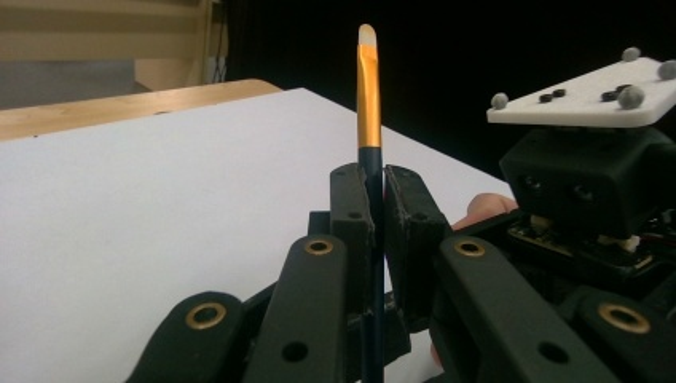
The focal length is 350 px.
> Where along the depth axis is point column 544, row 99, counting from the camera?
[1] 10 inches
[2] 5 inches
2
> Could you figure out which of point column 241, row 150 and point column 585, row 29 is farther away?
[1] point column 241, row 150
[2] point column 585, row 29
2
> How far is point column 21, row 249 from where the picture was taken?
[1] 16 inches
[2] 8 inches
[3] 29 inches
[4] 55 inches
2
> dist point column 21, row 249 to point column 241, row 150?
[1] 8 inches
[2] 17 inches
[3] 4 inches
1
